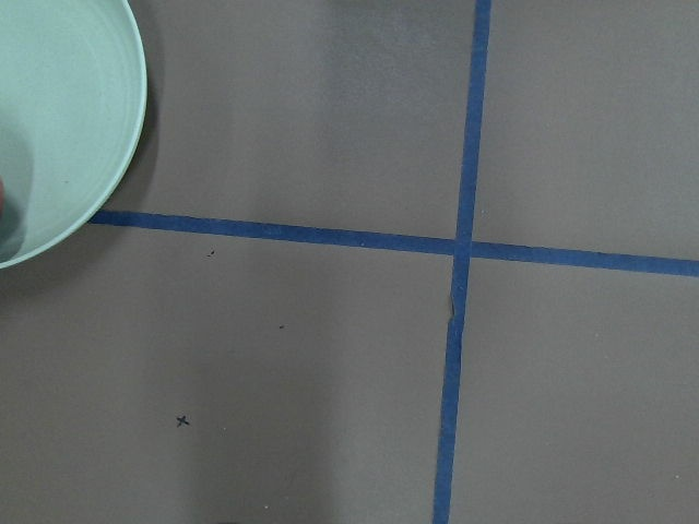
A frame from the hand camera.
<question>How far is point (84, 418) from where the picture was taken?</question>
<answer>0.318 metres</answer>
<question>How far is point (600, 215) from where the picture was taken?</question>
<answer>0.321 metres</answer>
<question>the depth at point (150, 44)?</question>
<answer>0.332 metres</answer>
